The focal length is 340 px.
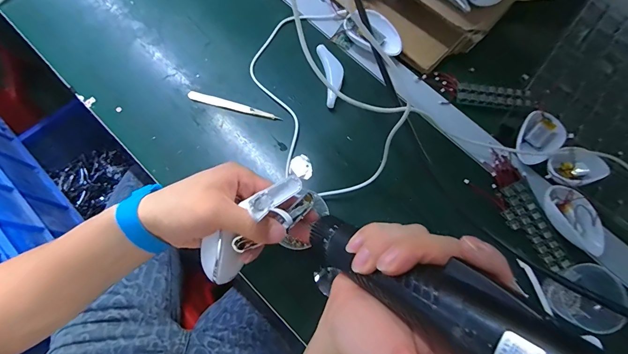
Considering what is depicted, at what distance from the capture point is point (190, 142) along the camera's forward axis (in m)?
0.435

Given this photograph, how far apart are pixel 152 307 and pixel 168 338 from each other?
7.2cm

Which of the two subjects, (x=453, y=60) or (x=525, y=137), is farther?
(x=453, y=60)

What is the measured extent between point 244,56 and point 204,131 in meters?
0.119

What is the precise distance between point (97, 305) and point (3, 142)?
22.43 inches

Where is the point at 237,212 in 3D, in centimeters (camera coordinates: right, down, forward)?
(-6.1, 2.9, 26.9)

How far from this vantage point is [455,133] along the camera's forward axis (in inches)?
17.00

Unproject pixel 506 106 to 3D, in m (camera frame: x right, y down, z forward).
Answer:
(0.257, -0.094, 0.449)

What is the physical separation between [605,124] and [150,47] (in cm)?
62.2

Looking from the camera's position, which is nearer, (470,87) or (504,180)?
(504,180)

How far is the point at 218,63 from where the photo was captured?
46.0 cm

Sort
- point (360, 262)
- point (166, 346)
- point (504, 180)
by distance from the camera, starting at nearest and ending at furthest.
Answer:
point (360, 262), point (504, 180), point (166, 346)

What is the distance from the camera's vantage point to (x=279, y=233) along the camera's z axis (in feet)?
0.937

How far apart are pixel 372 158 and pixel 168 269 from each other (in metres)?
0.402

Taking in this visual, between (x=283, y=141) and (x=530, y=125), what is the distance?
1.036ft

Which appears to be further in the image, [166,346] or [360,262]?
[166,346]

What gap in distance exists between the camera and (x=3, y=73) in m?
1.224

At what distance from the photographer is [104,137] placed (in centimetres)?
102.4

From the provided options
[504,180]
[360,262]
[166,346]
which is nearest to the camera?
[360,262]

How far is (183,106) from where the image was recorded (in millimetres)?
446

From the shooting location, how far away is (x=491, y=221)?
406mm

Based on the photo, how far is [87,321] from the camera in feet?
1.566

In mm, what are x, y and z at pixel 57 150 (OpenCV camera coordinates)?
(-726, -75, 952)
